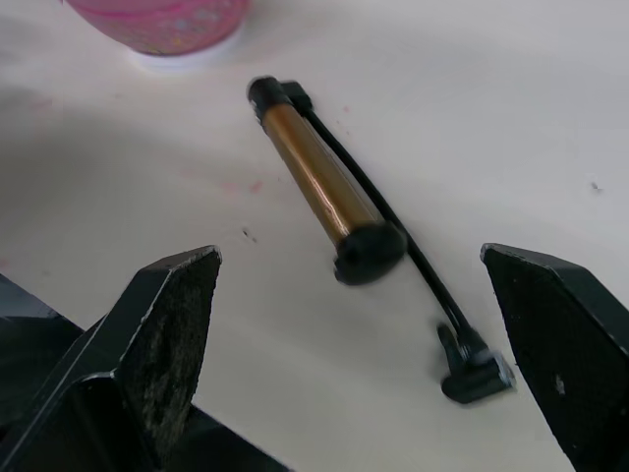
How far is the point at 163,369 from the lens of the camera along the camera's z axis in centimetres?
6.7

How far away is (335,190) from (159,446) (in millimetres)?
187

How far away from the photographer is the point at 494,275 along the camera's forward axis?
0.321ft

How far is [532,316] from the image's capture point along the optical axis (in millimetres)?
79

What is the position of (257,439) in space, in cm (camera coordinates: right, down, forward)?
(-2.9, 10.5, 19.1)

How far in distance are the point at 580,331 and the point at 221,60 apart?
39.4cm

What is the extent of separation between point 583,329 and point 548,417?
23 millimetres

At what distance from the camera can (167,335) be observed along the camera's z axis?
69 mm

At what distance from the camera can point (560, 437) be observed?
0.234 feet

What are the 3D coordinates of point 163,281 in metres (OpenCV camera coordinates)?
(-0.028, 0.009, 0.069)

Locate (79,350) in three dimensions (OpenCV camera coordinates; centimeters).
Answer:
(-3.7, 1.9, 5.8)

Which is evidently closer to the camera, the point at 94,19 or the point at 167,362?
the point at 167,362

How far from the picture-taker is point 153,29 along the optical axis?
0.31 metres

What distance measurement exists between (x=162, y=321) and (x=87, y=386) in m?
0.01

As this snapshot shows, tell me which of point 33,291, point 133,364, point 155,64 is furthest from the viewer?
point 155,64

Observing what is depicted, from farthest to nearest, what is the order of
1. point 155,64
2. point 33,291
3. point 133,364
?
point 155,64 > point 33,291 > point 133,364

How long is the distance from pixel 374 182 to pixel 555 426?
0.21 metres

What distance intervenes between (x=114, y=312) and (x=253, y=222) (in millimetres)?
203

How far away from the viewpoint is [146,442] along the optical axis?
0.201 ft

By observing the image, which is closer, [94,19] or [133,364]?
[133,364]

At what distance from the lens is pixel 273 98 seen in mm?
286

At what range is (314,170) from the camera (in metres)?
0.25

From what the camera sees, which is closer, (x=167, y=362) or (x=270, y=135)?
(x=167, y=362)
